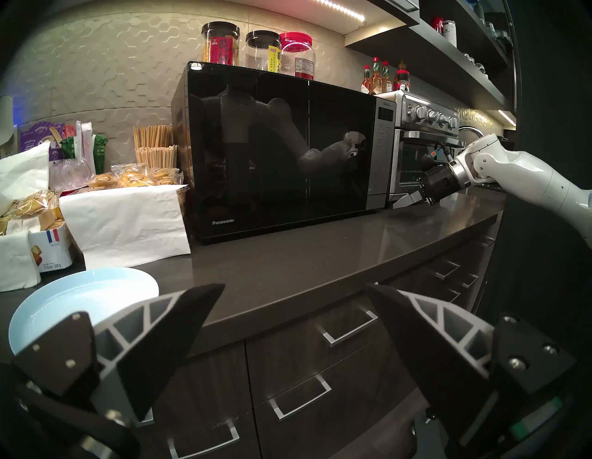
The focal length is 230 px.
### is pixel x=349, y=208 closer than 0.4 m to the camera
No

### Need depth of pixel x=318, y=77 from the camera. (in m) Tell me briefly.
I'd estimate 0.843 m.

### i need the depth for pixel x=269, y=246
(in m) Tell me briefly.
Its depth is about 0.406 m.

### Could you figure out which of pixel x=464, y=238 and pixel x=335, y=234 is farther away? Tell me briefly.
My answer is pixel x=464, y=238.

